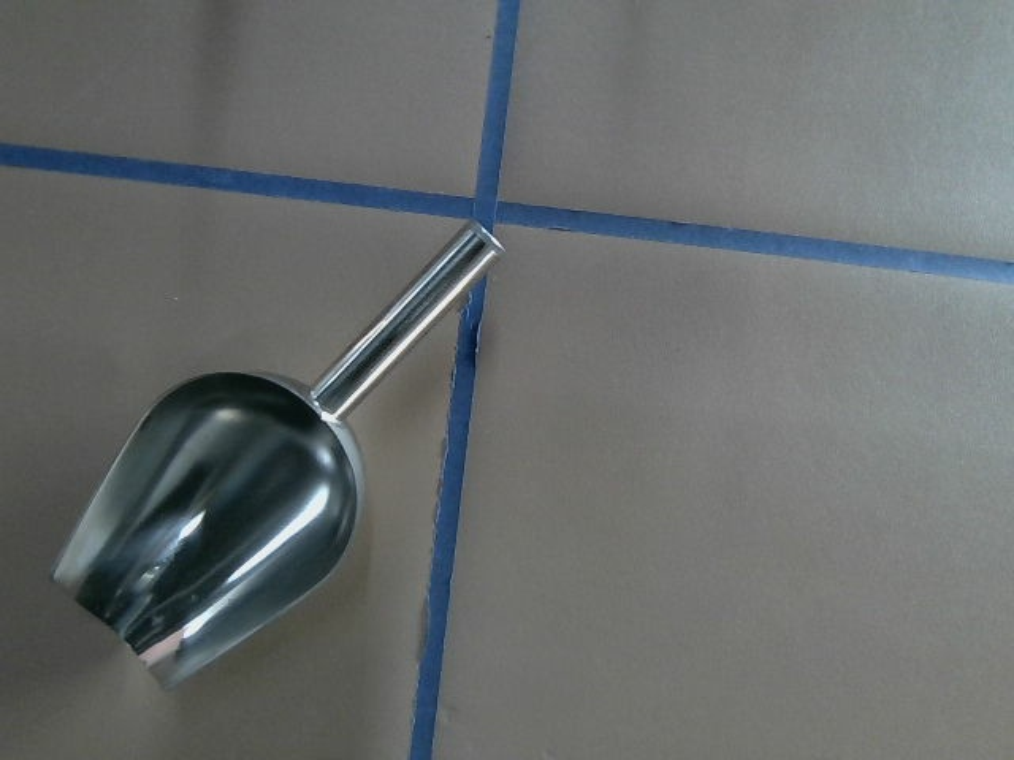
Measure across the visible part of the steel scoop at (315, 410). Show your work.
Physical size ≈ 23.2 cm
Edge pixels: (110, 626), (487, 231)
Apparent size = √((487 - 110)² + (626 - 231)²) = 546 px
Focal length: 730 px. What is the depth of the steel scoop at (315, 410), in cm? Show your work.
Depth = focal length · physical size / apparent size = 730 · 23.2 / 546 = 31.0 cm
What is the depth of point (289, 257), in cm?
33.5
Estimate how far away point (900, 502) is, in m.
0.34
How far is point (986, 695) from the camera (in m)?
0.34
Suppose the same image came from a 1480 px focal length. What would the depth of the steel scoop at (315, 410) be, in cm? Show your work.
Depth = focal length · physical size / apparent size = 1480 · 23.2 / 546 = 62.9 cm
